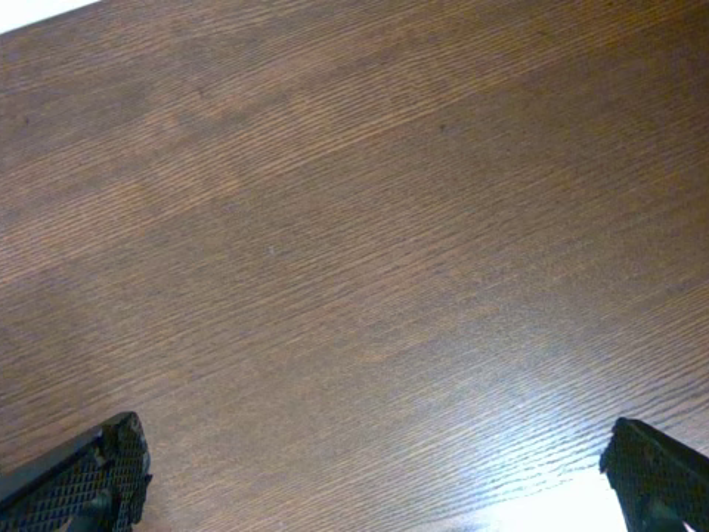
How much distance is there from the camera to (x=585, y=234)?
1.083ft

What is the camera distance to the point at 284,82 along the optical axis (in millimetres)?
326

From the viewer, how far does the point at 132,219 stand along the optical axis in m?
0.318

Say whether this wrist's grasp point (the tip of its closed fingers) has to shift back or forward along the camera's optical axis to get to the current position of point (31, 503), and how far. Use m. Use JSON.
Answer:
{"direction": "back", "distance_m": 0.029}

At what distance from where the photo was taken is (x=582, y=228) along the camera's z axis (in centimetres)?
33.0

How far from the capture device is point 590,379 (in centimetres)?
32.6

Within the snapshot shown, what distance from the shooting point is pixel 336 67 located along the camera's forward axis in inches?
12.91

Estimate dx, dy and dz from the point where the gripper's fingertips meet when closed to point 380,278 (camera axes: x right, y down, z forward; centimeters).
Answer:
(1.4, -2.6, 22.8)

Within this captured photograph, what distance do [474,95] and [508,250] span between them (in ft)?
0.365

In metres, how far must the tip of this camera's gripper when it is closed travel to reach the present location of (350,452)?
0.239

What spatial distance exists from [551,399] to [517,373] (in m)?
0.031

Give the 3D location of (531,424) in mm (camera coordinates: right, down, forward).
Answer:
(121, 109, 323)

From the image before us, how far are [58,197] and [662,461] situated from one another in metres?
0.350

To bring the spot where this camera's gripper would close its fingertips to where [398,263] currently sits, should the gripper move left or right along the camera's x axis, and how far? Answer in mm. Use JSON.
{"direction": "right", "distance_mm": 26}

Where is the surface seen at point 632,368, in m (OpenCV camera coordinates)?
(0.197, 0.072, 0.327)

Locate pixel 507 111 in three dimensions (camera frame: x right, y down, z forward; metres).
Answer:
(0.108, -0.109, 0.332)

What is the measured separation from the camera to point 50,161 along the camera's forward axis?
0.318 m

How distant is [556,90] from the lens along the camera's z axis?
1.095ft

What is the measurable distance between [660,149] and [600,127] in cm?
4.8

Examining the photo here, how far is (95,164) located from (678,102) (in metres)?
0.411

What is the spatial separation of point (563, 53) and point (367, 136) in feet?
0.511

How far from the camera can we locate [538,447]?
0.322m

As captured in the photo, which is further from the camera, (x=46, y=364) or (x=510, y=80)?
(x=510, y=80)
